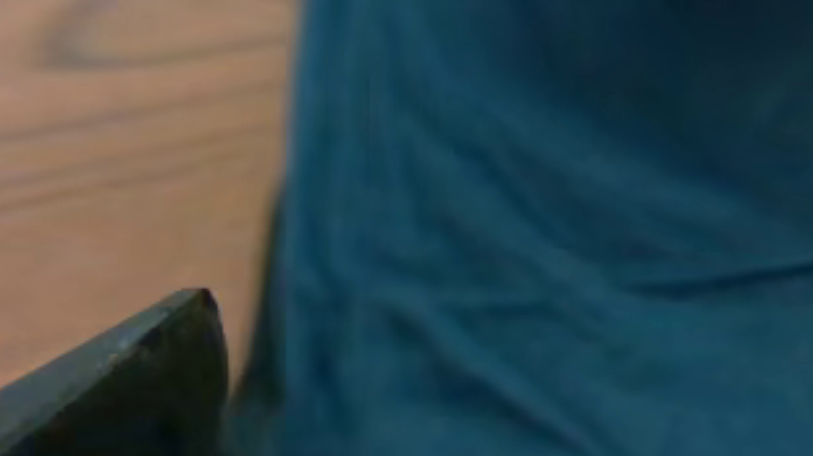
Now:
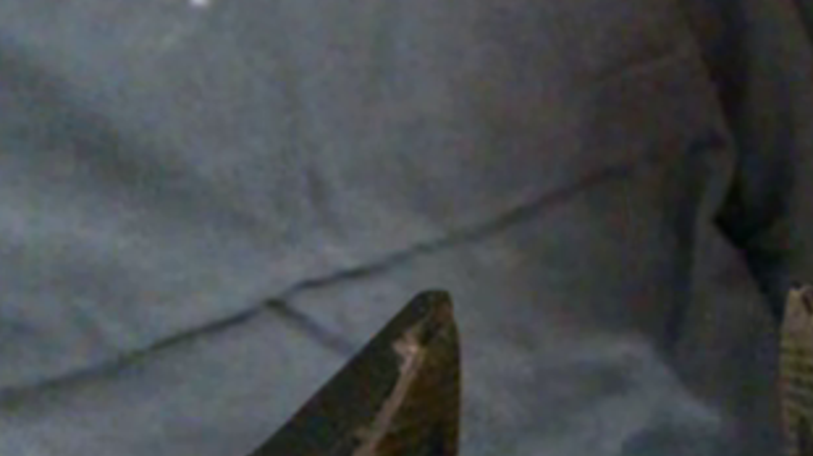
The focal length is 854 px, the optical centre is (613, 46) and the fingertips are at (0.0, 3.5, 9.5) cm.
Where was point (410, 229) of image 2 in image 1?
out of view
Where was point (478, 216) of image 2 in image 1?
out of view
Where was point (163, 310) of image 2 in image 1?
[753, 258]
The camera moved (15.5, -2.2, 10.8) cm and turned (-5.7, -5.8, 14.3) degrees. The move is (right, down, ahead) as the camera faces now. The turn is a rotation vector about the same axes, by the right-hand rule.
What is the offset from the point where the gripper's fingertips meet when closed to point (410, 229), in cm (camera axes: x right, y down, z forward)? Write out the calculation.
Same point in image 1: out of view, so can't triangulate
Estimated depth ≈ 14.6 cm
Right of the camera = (x − centre x) × depth / focal length = (410 − 613) × 14.6 / 854 = -3.5 cm
Down from the camera = (y − centre y) × depth / focal length = (229 − 46) × 14.6 / 854 = 3.1 cm
Offset = (right, down, depth) − fingertips = (-3.5, 3.1, 14.6) − (0.0, 3.5, 9.5) = (-3.5, -0.4, 5.1) cm
Between the fingers? no
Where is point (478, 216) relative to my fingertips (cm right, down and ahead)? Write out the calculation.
Same point in image 1: out of view, so can't triangulate
Estimated depth ≈ 14.5 cm
Right of the camera = (x − centre x) × depth / focal length = (478 − 613) × 14.5 / 854 = -2.3 cm
Down from the camera = (y − centre y) × depth / focal length = (216 − 46) × 14.5 / 854 = 2.9 cm
Offset = (right, down, depth) − fingertips = (-2.3, 2.9, 14.5) − (0.0, 3.5, 9.5) = (-2.3, -0.6, 5.0) cm
Between the fingers? no
